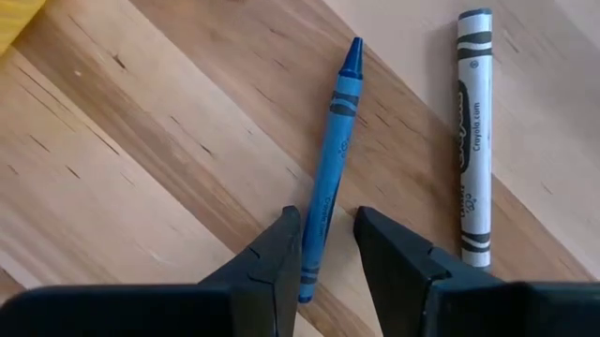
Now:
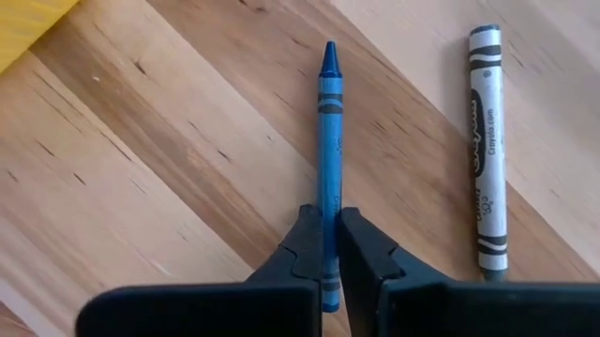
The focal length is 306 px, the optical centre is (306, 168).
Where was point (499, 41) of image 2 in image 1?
[489, 27]
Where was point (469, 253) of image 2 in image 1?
[452, 248]
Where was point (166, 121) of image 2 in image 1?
[148, 115]
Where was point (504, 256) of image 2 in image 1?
[487, 254]
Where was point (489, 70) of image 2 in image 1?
[477, 60]
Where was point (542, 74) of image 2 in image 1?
[538, 61]
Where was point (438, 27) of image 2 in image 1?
[424, 11]
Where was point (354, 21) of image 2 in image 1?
[333, 7]
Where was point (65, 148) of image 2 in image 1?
[56, 142]
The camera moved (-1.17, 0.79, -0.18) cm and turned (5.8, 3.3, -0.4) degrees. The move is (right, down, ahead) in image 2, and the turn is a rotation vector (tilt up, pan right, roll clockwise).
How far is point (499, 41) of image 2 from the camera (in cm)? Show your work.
Same point in image 1: (489, 27)
Lens distortion: small
Corrected for the turn = (489, 27) rotated by (-5.8, -3.3, 0.4) degrees = (460, 68)
Shift in x = 460 - 499 = -39 px
Pixels from centre = 460 - 306 = 154 px
Depth = (focal length · move right - pixels from centre · move ahead) / shift = (306 · (-1.17) - 154 · (-0.18)) / (-39) = (-358.02 - (-27.72)) / (-39) = -330.3 / (-39) = 8.5 cm
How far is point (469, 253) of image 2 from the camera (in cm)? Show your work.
Same point in image 1: (452, 248)
Lens distortion: small
Corrected for the turn = (452, 248) rotated by (-5.8, -3.3, 0.4) degrees = (435, 281)
Shift in x = 435 - 469 = -34 px
Pixels from centre = 435 - 306 = 129 px
Depth = (focal length · move right - pixels from centre · move ahead) / shift = (306 · (-1.17) - 129 · (-0.18)) / (-34) = (-358.02 - (-23.22)) / (-34) = -334.8 / (-34) = 9.8 cm
